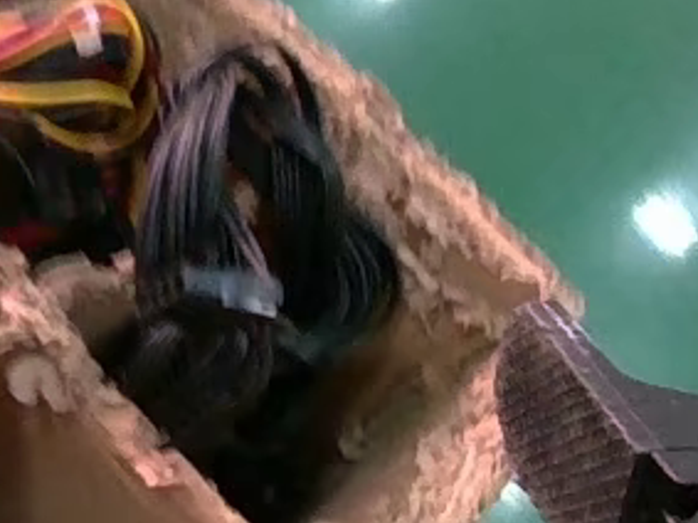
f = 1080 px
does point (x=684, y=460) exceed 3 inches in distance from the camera yes
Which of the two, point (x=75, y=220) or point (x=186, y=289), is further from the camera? point (x=75, y=220)
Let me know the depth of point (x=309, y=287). about 11.1 inches
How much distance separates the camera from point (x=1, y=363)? about 8.8 inches
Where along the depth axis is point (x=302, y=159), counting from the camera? about 10.6 inches
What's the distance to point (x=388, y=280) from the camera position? about 11.4 inches
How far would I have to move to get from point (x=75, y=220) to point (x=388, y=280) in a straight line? about 3.2 inches
